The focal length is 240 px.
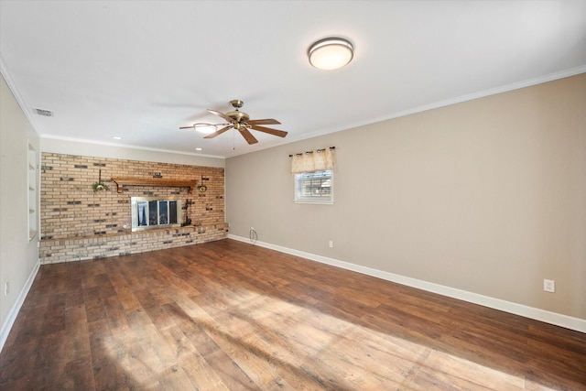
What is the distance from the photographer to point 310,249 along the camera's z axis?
15.3 ft

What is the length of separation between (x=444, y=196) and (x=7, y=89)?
16.3 feet

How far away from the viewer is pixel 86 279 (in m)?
3.59

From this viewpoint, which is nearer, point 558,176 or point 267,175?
point 558,176

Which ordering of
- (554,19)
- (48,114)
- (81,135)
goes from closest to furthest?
(554,19) < (48,114) < (81,135)

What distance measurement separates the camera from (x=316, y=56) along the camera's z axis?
190cm

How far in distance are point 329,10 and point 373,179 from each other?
262 centimetres

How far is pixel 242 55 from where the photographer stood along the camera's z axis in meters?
2.00

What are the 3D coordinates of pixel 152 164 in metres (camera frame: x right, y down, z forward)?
(-3.42, -0.76, 5.74)

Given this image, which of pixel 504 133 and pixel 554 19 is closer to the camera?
pixel 554 19

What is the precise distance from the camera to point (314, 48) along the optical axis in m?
1.85

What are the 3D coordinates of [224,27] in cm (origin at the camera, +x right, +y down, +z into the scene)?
(-48, -118, 166)

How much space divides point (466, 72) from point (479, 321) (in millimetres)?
2503

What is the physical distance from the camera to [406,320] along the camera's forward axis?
2432 millimetres

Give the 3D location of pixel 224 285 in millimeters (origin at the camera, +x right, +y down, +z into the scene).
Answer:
(-978, 1287, 3385)

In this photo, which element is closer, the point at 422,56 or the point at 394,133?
the point at 422,56

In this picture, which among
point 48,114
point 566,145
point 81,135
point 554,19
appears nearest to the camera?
point 554,19

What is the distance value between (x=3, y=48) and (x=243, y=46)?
1.90m

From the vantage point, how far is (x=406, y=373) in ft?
5.70

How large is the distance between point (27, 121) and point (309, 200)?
4.49m

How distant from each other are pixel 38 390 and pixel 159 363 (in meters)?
0.70

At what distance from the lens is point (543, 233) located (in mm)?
2412

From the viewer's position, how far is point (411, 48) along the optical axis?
1910 millimetres
